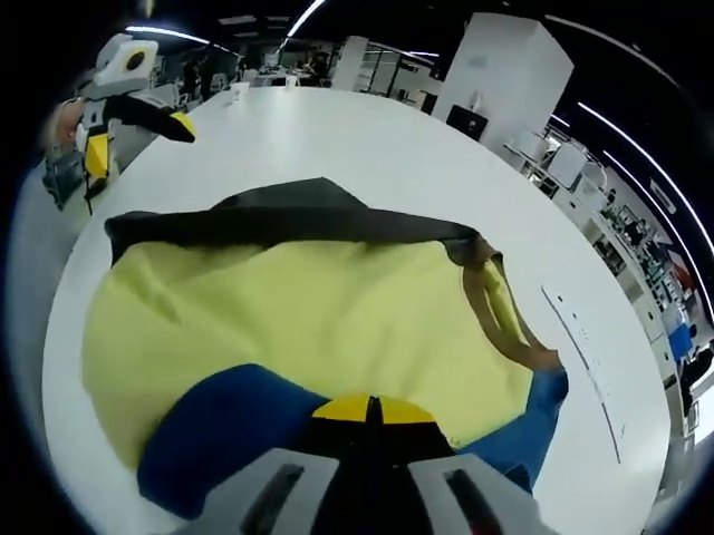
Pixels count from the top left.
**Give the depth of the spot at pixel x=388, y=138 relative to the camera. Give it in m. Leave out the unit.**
0.439

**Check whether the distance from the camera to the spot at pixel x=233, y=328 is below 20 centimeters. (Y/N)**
Y

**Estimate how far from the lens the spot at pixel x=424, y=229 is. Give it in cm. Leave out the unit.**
18.8

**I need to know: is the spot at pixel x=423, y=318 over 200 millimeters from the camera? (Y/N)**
N

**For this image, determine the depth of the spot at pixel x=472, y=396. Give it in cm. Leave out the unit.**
12.6

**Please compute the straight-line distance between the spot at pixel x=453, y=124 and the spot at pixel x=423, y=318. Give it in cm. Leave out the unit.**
258.9

